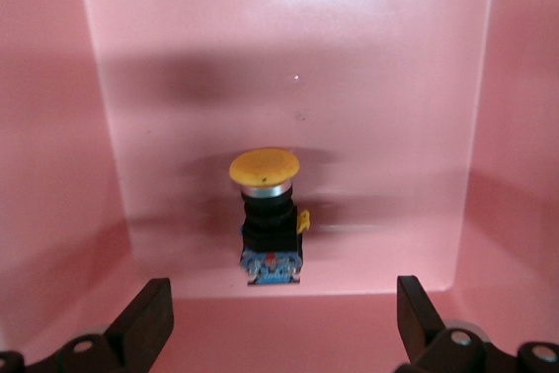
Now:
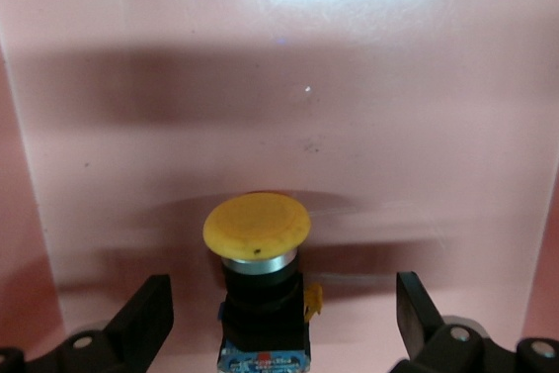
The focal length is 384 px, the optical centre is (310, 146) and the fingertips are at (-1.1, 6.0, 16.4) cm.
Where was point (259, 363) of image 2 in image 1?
[267, 261]
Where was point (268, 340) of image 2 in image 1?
[273, 244]
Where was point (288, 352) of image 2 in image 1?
[287, 253]
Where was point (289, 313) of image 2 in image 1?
[287, 226]
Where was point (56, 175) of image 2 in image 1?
[128, 139]
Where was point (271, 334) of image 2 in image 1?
[275, 240]
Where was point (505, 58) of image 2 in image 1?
[430, 53]
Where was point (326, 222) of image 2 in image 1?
[312, 169]
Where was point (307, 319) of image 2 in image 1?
[299, 231]
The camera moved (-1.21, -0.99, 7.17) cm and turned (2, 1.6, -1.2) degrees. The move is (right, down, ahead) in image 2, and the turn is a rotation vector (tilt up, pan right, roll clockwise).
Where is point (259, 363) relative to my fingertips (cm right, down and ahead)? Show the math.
Match in image 1: (267, 261)
Lens distortion: small
With the camera's turn undone = (267, 261) rotated by (-2, -1.6, 1.2) degrees = (253, 275)
Shift in y = 275 - 363 = -88 px
Pixels from centre = 275 - 146 = 129 px
Depth = (focal length * move down - pixels from centre * move ahead) / shift = (384 * (-0.99) - 129 * 7.17) / (-88) = (-380.16 - 924.93) / (-88) = -1305.09 / (-88) = 14.8 cm
Right of the camera = (x - centre x) * depth / focal length = (259 - 310) * 14.8 / 384 = -2.0 cm
Down from the camera = (y - centre y) * depth / focal length = (363 - 146) * 14.8 / 384 = 8.4 cm
From the fingertips = (right, down, depth) - fingertips = (-2.0, 8.4, 14.8) - (-1.1, 6.0, 16.4) = (-0.9, 2.4, -1.6) cm
Is that point where the fingertips would close? no
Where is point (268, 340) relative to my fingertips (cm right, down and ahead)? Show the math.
Match in image 1: (273, 244)
Lens distortion: small
With the camera's turn undone = (273, 244) rotated by (-2, -1.6, 1.2) degrees = (260, 258)
Shift in y = 258 - 340 = -82 px
Pixels from centre = 258 - 146 = 112 px
Depth = (focal length * move down - pixels from centre * move ahead) / shift = (384 * (-0.99) - 112 * 7.17) / (-82) = (-380.16 - 803.04) / (-82) = -1183.2 / (-82) = 14.4 cm
Right of the camera = (x - centre x) * depth / focal length = (268 - 310) * 14.4 / 384 = -1.6 cm
Down from the camera = (y - centre y) * depth / focal length = (340 - 146) * 14.4 / 384 = 7.3 cm
From the fingertips = (right, down, depth) - fingertips = (-1.6, 7.3, 14.4) - (-1.1, 6.0, 16.4) = (-0.5, 1.3, -2.0) cm
Is that point where the fingertips would close? maybe
